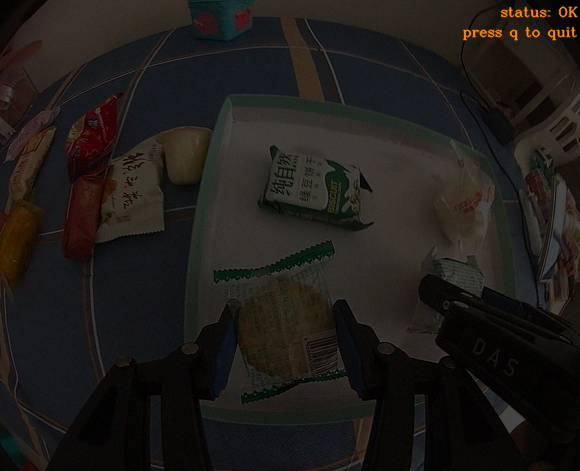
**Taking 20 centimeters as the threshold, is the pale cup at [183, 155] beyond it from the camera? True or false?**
false

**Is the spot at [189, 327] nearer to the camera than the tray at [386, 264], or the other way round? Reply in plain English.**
Going with the spot at [189, 327].

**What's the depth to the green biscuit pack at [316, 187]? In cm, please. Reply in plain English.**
Close to 14.4 centimeters.

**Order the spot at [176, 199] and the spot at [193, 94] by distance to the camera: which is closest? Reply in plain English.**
That's the spot at [176, 199].

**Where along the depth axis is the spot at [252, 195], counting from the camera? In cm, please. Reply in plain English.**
Looks like 16.5 centimeters.

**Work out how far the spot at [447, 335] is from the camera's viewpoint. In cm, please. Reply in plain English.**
Looks like 7.0 centimeters.

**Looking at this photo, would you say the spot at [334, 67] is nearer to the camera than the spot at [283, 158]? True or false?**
false

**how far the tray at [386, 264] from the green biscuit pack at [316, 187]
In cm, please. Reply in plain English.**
Just about 7.9 centimeters.

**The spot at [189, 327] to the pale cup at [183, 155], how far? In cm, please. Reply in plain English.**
approx 11.3 centimeters

